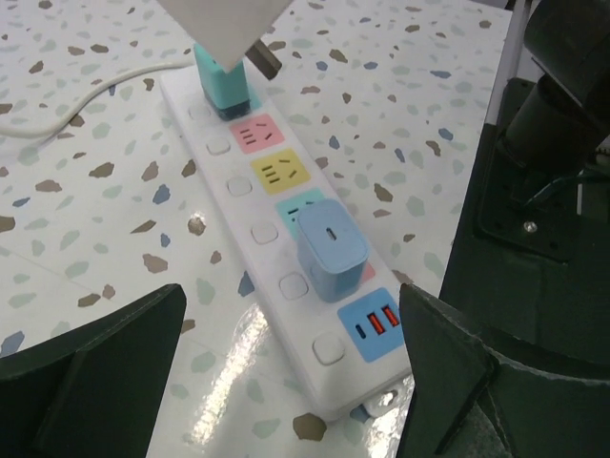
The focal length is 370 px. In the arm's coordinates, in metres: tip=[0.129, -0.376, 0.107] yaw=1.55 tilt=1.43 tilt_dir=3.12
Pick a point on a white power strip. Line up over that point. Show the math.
White power strip: at (224, 181)
Spot straight below the gripper: (292, 344)
Offset right in the image ≈ -0.050 m
Offset up in the image ≈ 0.112 m
Image right, in the arm's axes = (cos(yaw), sin(yaw)) = (cos(1.55), sin(1.55)) = (0.021, 1.000)
Image up, in the arm's axes = (-sin(yaw), cos(yaw)) = (-1.000, 0.021)
Move = offset right · image right + offset up · image up = -0.050 · (0.021, 1.000) + 0.112 · (-1.000, 0.021) = (-0.113, -0.048) m
Goal = tip + move = (0.129, -0.376) + (-0.113, -0.048) = (0.016, -0.424) m
Distance to move = √((-0.113)² + (-0.048)²) = 0.123 m
Already lined up (within 0.02 m)? 0.123 ≥ 0.02, so no
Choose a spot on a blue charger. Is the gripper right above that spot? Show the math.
Blue charger: at (331, 248)
Spot straight below the gripper: (292, 344)
Offset right in the image ≈ 0.019 m
Offset up in the image ≈ 0.035 m
Image right, in the arm's axes = (cos(yaw), sin(yaw)) = (cos(1.55), sin(1.55)) = (0.021, 1.000)
Image up, in the arm's axes = (-sin(yaw), cos(yaw)) = (-1.000, 0.021)
Move = offset right · image right + offset up · image up = 0.019 · (0.021, 1.000) + 0.035 · (-1.000, 0.021) = (-0.035, 0.020) m
Goal = tip + move = (0.129, -0.376) + (-0.035, 0.020) = (0.094, -0.356) m
Distance to move = √((-0.035)² + 0.020²) = 0.040 m
Lined up (within 0.02 m)? 0.040 ≥ 0.02, so no
